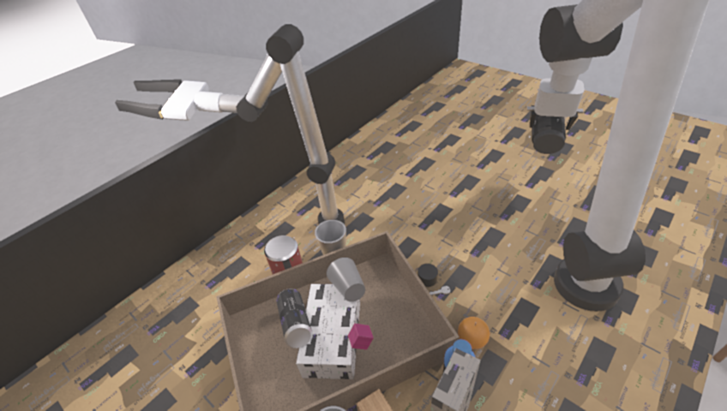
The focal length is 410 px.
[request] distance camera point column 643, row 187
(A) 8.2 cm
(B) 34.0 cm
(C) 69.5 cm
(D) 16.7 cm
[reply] C
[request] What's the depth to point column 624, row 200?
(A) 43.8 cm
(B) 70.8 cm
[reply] B
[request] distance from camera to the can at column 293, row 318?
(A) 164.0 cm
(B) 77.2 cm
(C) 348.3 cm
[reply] B
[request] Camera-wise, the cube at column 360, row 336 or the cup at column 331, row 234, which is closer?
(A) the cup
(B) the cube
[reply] B
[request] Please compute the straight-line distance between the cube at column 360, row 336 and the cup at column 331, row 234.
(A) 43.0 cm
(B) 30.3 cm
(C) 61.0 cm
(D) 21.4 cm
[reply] B
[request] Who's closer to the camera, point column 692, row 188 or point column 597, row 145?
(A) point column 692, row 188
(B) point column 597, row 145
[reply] A
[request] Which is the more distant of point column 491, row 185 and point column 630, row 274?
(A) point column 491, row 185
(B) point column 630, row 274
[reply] A
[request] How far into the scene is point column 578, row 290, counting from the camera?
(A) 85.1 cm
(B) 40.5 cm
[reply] A
